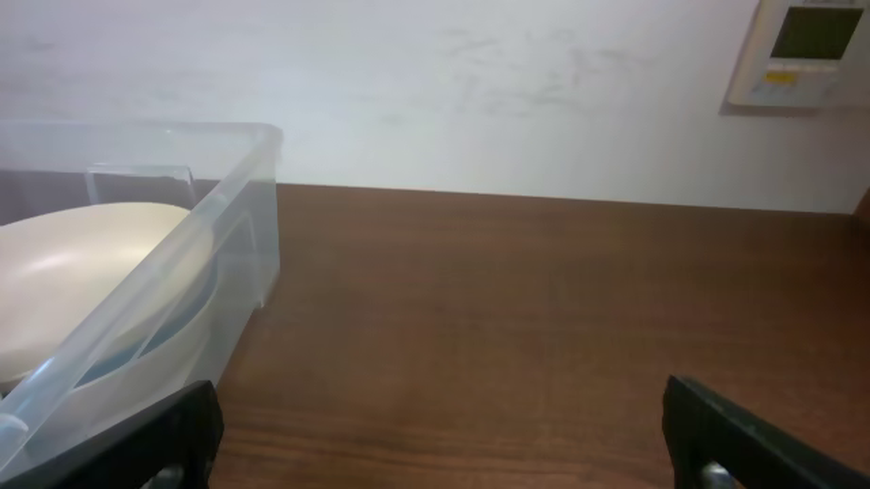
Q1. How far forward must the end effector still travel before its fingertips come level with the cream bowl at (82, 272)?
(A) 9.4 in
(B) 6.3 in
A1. (A) 9.4 in

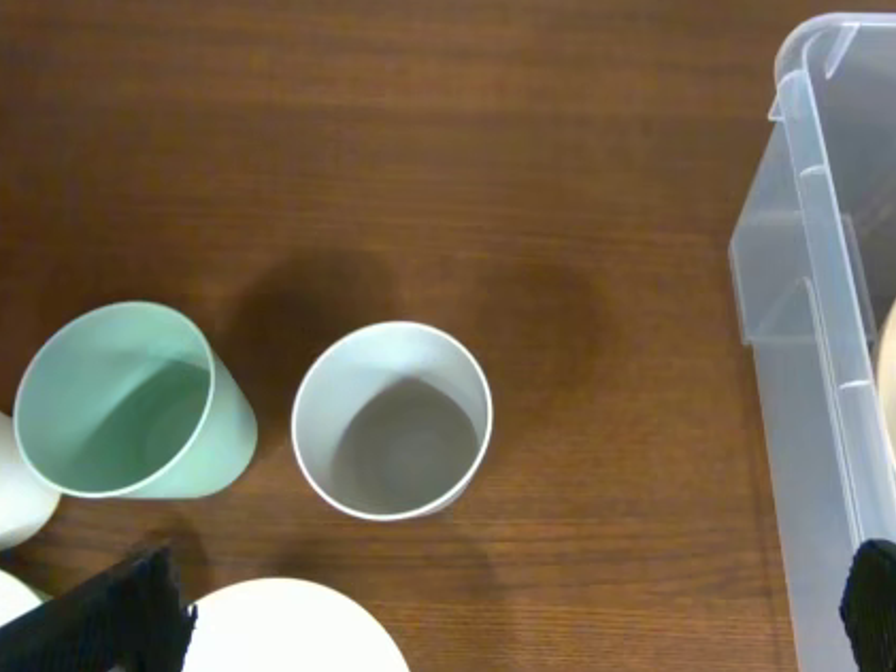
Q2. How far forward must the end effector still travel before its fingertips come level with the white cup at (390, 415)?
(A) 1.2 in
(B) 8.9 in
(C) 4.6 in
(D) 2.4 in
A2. (B) 8.9 in

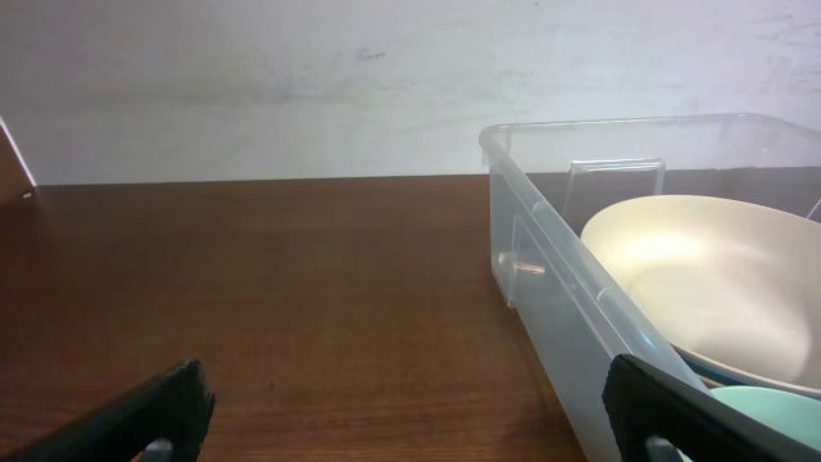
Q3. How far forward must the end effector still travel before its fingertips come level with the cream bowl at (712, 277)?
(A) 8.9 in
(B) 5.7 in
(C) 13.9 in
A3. (A) 8.9 in

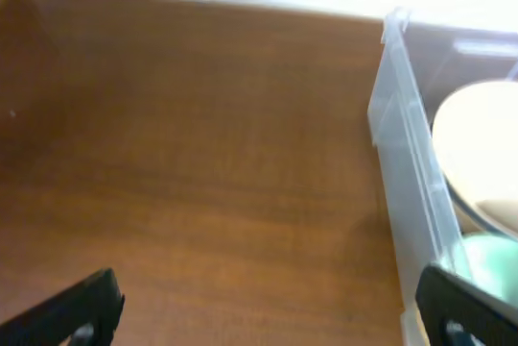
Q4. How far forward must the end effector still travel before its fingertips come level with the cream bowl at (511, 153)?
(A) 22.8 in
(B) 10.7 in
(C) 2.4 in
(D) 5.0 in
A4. (B) 10.7 in

